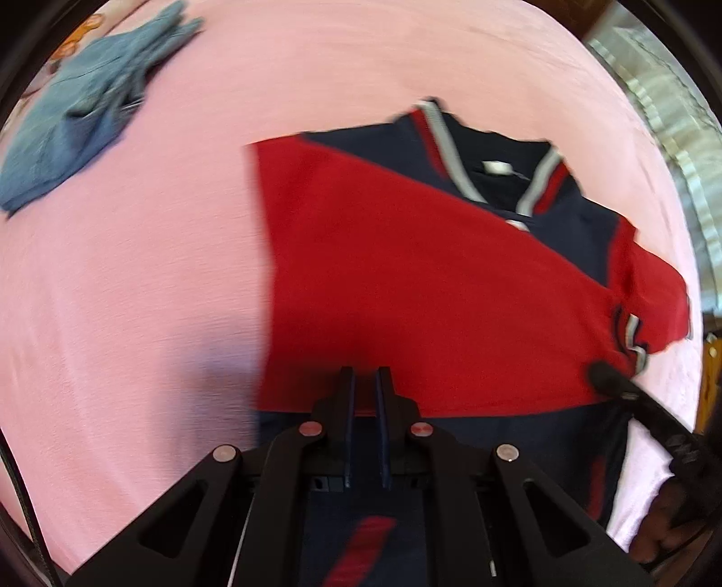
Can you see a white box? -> no
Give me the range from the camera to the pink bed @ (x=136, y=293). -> Looks like 13.0 centimeters.
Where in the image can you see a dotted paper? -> I can't spot any dotted paper.
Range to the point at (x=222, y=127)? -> 15.6 centimeters.
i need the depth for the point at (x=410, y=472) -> It's 6.4 centimeters away.
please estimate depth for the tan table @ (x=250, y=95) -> I'd need a view that shows the tan table, and this one doesn't.
